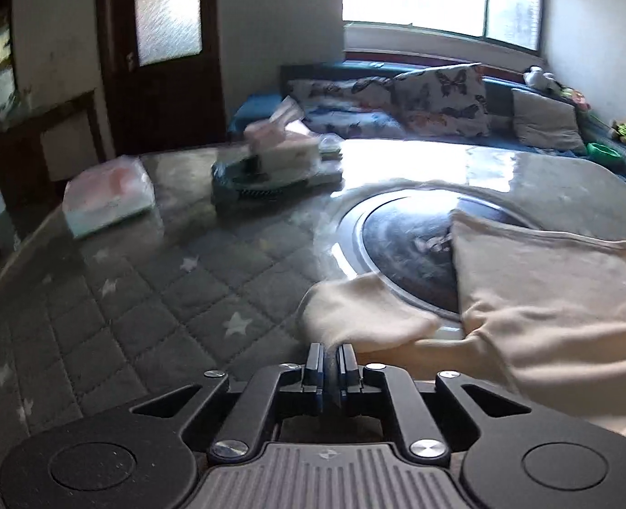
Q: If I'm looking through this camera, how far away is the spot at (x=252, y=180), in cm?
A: 44.0
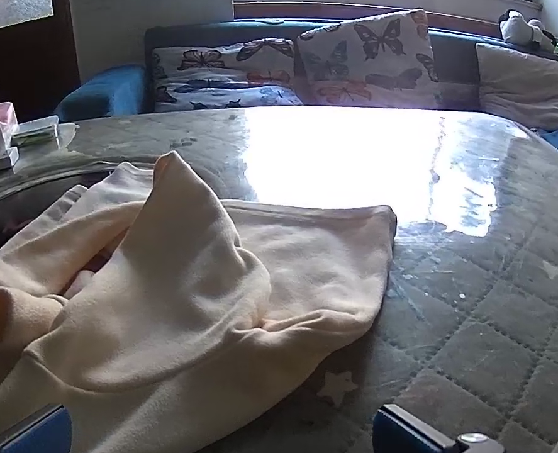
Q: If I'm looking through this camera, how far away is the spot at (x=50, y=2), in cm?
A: 217.3
